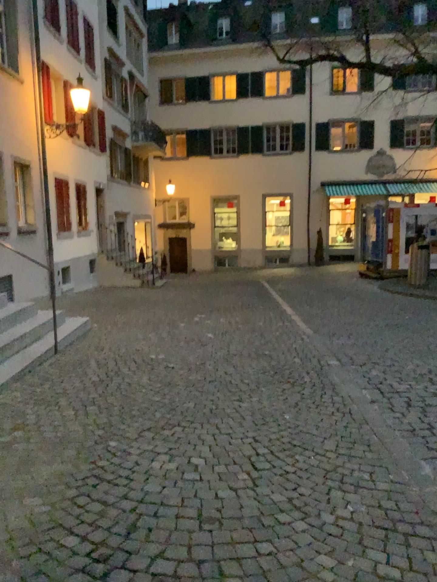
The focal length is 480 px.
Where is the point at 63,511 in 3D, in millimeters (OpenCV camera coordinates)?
(-781, 1153, 2461)

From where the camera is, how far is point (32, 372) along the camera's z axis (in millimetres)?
4844

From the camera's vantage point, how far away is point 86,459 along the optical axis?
3.06 meters

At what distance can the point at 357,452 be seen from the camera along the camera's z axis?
131 inches

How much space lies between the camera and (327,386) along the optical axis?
15.5ft

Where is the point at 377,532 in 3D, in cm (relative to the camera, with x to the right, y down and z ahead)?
(81, 125, 244)

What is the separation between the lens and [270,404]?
422 cm

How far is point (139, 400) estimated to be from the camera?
4.24 metres

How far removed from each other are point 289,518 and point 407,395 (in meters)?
2.36

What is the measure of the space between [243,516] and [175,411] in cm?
158

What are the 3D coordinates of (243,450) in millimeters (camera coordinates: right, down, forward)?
(177, 1126, 3293)

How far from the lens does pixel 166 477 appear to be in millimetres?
2855

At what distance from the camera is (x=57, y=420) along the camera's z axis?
3.70m

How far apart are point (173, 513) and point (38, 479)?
86 cm

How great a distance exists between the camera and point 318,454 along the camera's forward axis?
10.8 feet
